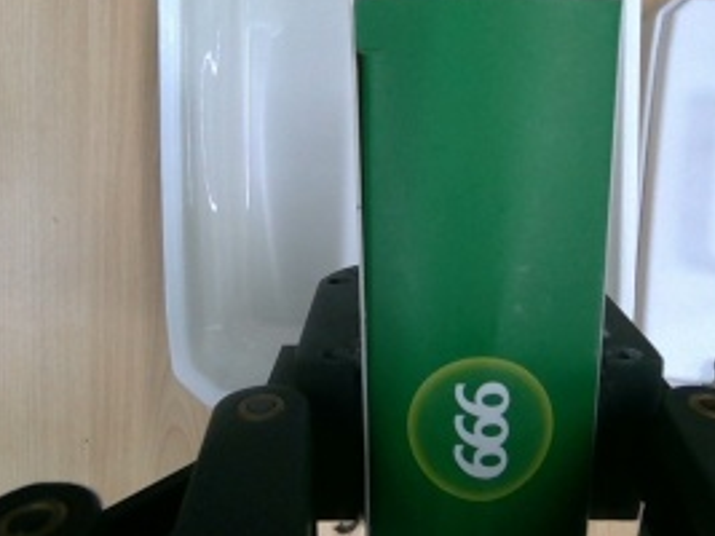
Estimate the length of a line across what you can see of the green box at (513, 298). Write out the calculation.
Real size ≈ 2.8 cm
Edge pixels: (365, 298), (601, 298)
Size in pixels = 601 - 365 = 236 px
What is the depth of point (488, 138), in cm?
6.3
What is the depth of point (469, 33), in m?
0.061
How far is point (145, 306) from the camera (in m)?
0.325
